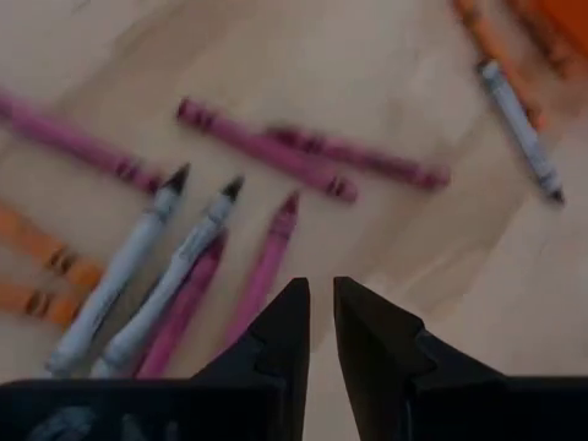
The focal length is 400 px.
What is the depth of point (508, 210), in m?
0.21
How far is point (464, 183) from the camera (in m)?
0.20
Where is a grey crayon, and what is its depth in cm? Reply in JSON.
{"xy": [495, 79], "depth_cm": 20.9}
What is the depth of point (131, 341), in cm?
14.0
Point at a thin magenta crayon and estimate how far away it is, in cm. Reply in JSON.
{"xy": [426, 177], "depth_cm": 19.4}
